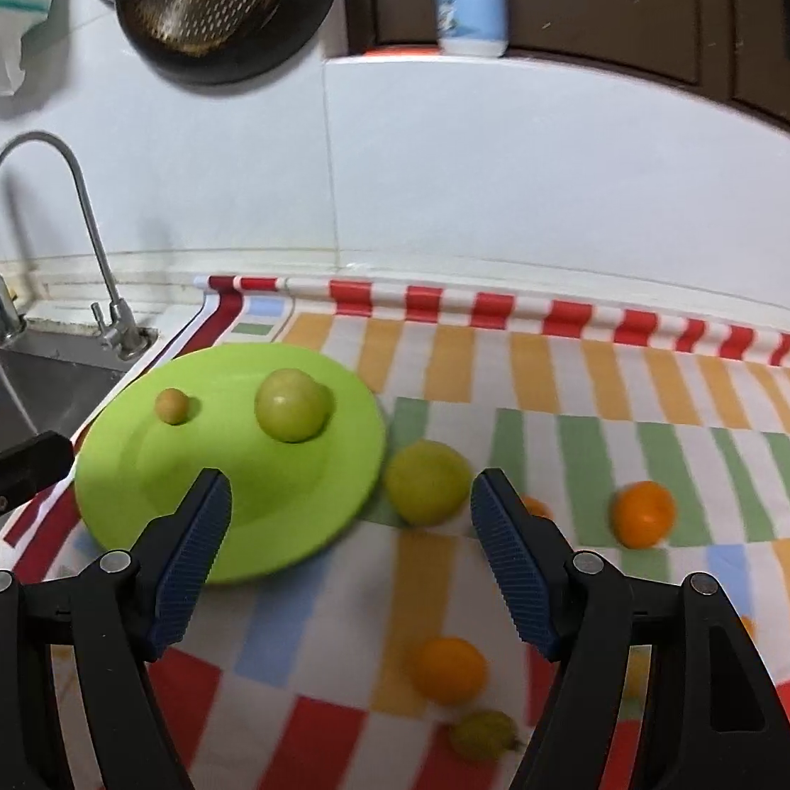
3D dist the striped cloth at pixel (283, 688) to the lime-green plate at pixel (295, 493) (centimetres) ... 12.2
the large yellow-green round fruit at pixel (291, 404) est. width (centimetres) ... 5.0
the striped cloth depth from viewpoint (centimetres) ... 16.7
